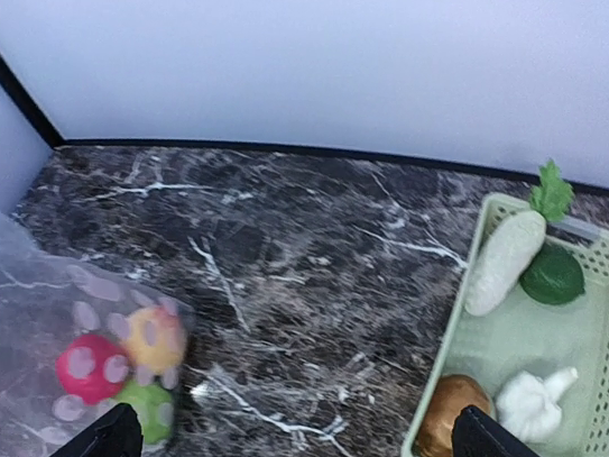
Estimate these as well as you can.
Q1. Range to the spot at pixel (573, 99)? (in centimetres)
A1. Approx. 38.5 centimetres

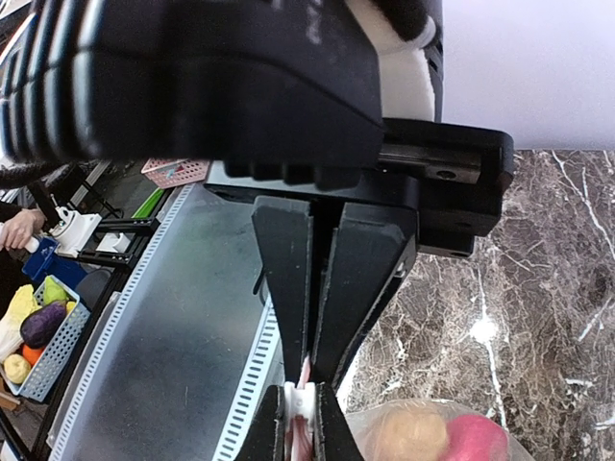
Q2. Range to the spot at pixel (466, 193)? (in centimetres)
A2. Approx. 9.4 centimetres

